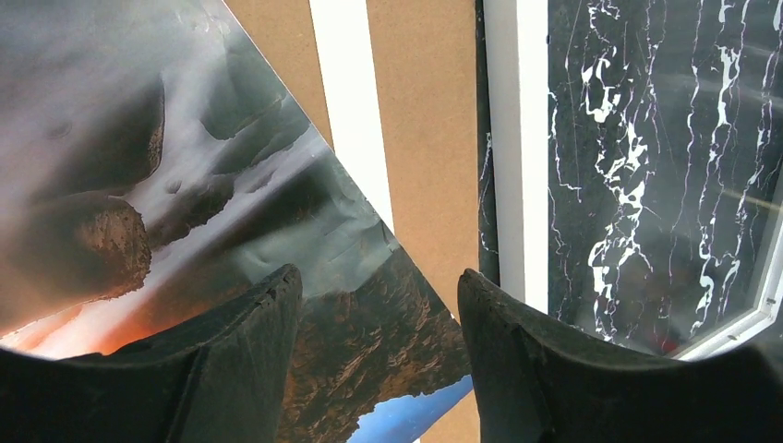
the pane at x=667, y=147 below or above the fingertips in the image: Above.
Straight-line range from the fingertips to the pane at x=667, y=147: 0.273 meters.
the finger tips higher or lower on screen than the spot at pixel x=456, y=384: Higher.
